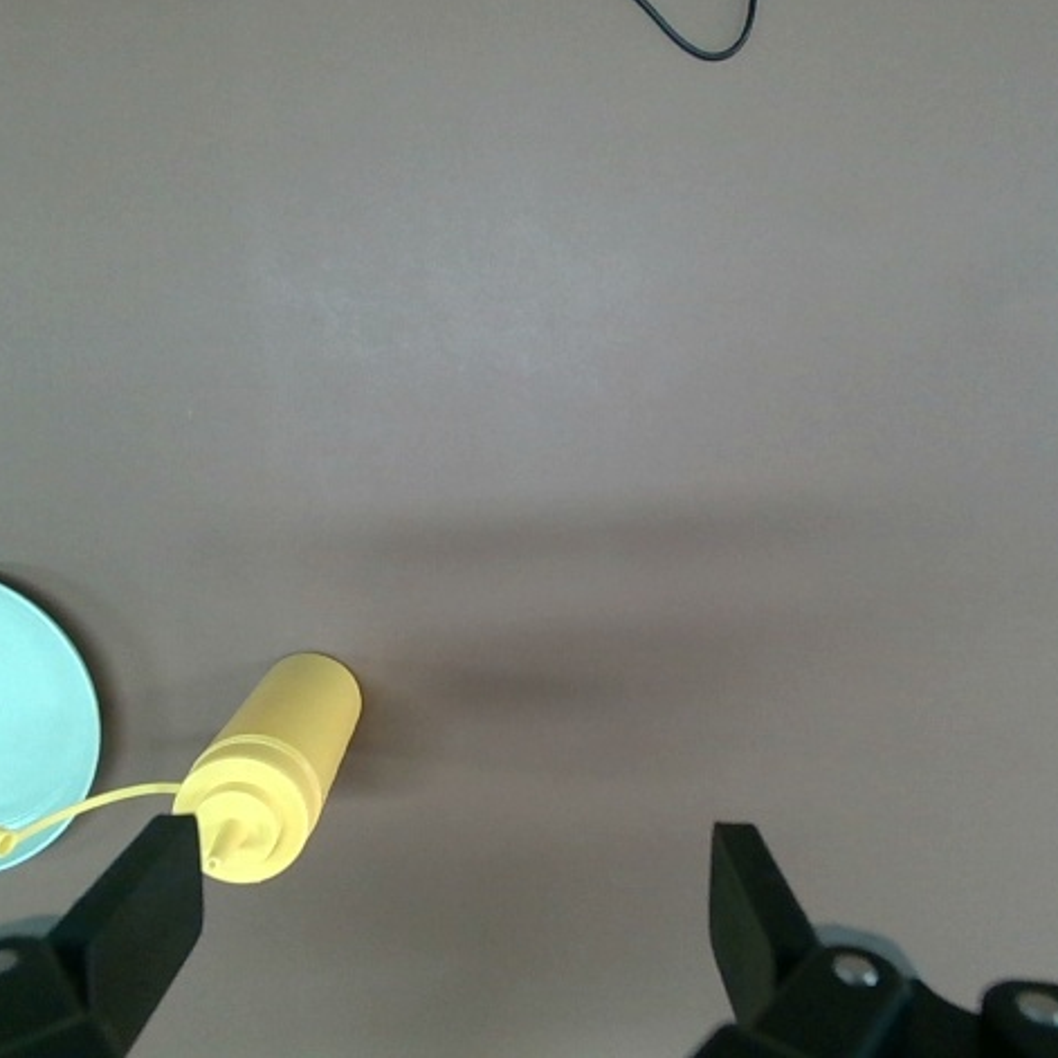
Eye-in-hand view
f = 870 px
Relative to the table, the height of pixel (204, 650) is 0.0 centimetres.
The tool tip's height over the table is 37.6 centimetres.
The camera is 52.9 centimetres above the table.
